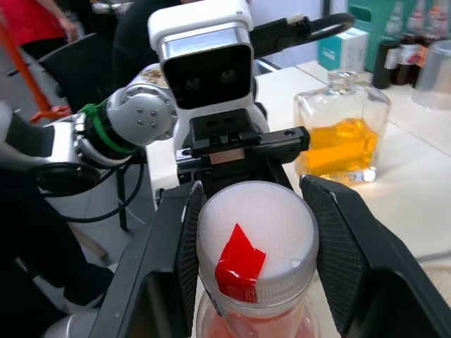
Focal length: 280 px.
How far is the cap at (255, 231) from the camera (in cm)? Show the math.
Actual size ≈ 3.8 cm
Endpoints: (250, 181), (265, 307)
Size in the image = √((265 - 250)² + (307 - 181)²) = 127 px
Depth = focal length · actual size / size in the image = 280 · 3.8 / 127 = 8.4 cm
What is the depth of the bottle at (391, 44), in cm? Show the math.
Actual size ≈ 3.3 cm
Endpoints: (380, 42), (399, 46)
Size in the image = √((399 - 380)² + (46 - 42)²) = 19 px
Depth = focal length · actual size / size in the image = 280 · 3.3 / 19 = 48.6 cm
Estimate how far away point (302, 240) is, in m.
0.07
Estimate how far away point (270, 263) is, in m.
0.07
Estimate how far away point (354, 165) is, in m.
0.34
